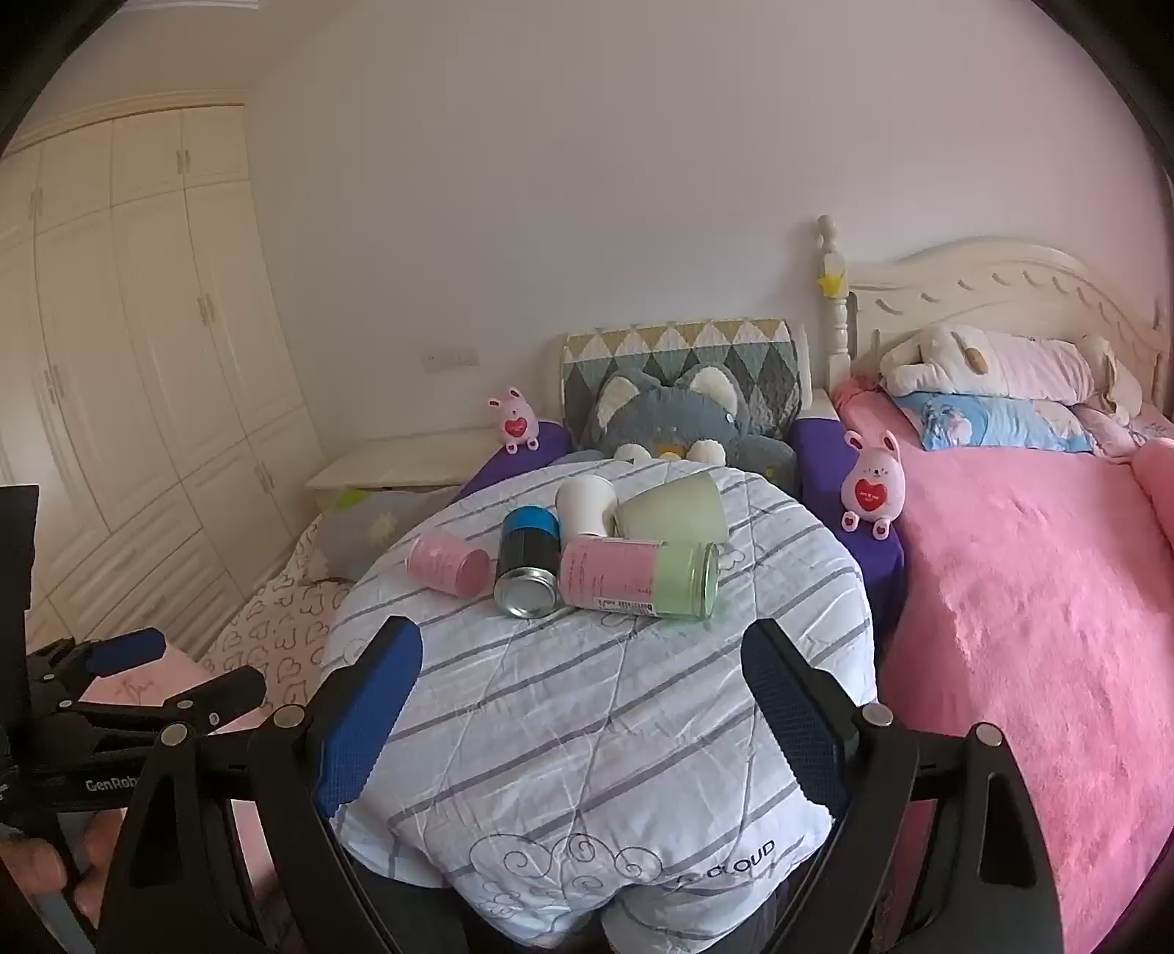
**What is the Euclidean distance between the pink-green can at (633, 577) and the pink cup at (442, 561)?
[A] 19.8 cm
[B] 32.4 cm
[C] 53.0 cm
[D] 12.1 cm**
A

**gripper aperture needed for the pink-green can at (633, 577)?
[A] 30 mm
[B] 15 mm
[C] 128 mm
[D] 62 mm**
D

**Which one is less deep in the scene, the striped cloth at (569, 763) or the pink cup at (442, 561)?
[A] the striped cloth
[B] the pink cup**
A

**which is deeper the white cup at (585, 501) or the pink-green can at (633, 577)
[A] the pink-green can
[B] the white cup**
B

